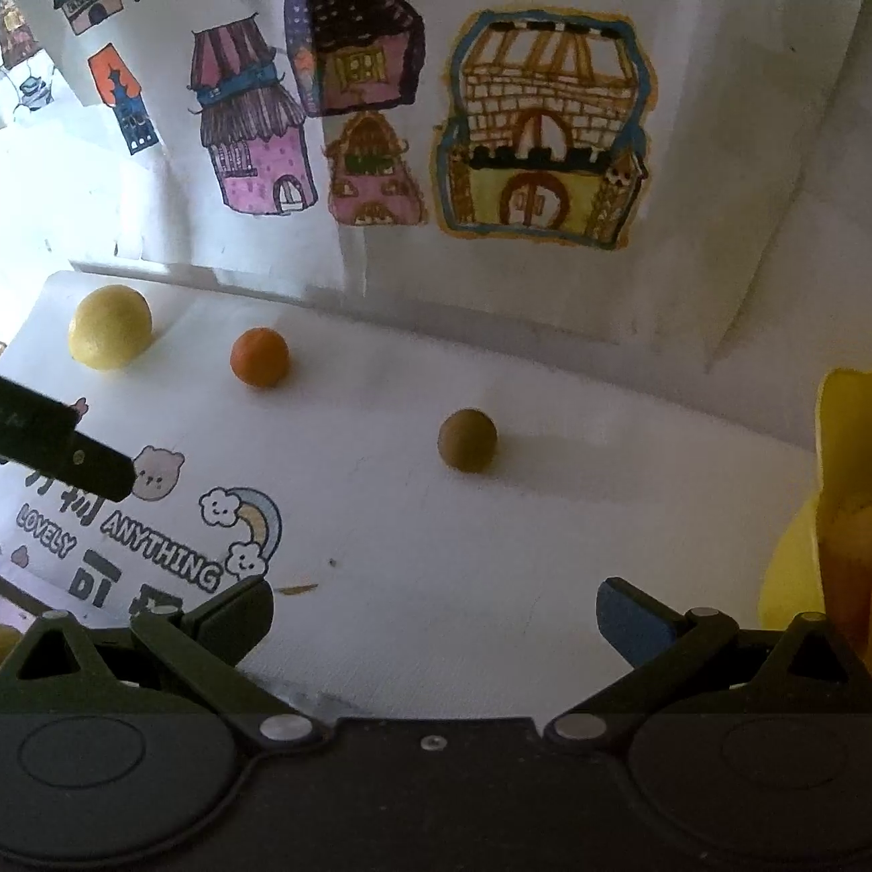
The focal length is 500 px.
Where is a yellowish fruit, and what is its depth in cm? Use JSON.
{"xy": [110, 331], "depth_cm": 25.9}
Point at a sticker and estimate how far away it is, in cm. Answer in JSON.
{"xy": [542, 149], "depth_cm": 15.9}
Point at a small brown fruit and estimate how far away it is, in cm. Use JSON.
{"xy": [467, 434], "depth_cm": 22.2}
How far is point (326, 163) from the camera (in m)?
0.191
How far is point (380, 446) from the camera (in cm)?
24.6
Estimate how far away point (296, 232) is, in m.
0.235
